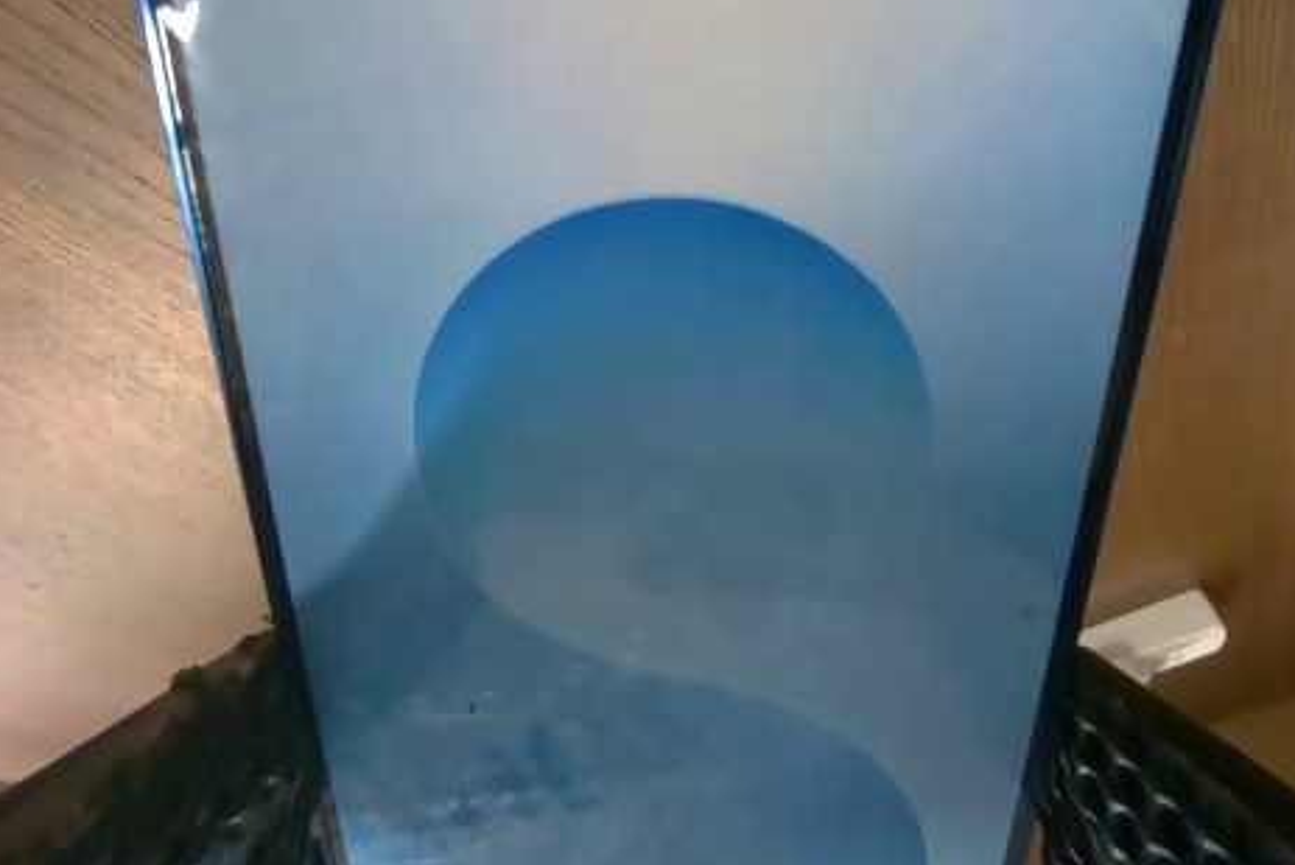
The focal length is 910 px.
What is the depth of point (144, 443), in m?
0.254
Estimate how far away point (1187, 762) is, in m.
0.069
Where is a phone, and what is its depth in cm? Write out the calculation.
Location: (678, 146)
Edges: (222, 366), (1136, 366)
Apparent size = 1136 − 222 = 914 px
True size ≈ 7.8 cm
Depth = focal length × true size / apparent size = 910 × 7.8 / 914 = 7.8 cm
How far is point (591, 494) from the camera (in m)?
0.083
